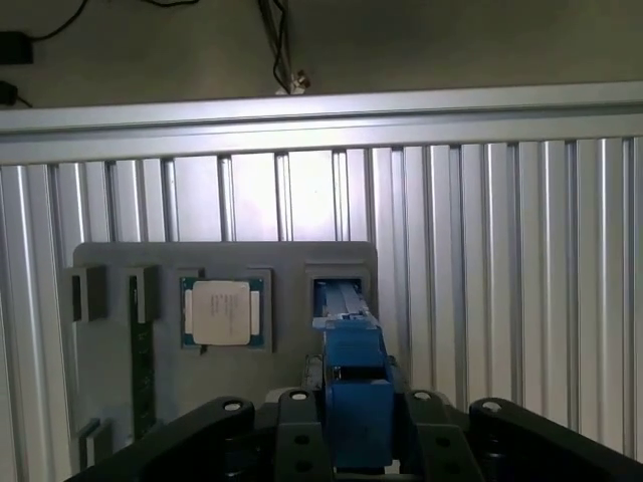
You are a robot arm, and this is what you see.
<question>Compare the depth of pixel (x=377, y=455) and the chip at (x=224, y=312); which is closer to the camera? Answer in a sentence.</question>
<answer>Between the chip at (x=224, y=312) and pixel (x=377, y=455), the nearer to the camera turns out to be pixel (x=377, y=455).</answer>
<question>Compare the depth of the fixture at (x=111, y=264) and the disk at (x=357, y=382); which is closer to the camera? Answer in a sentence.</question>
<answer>Between the disk at (x=357, y=382) and the fixture at (x=111, y=264), the nearer to the camera turns out to be the disk.</answer>
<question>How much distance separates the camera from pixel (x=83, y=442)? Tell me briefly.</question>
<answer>Pixel (x=83, y=442) is at a depth of 26 centimetres.</answer>
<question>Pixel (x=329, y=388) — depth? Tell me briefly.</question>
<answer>Pixel (x=329, y=388) lies at roughly 12 centimetres from the camera.</answer>
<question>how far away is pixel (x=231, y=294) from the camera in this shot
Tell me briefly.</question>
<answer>Pixel (x=231, y=294) is at a depth of 25 centimetres.</answer>
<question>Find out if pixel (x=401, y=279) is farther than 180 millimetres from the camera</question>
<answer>Yes.</answer>
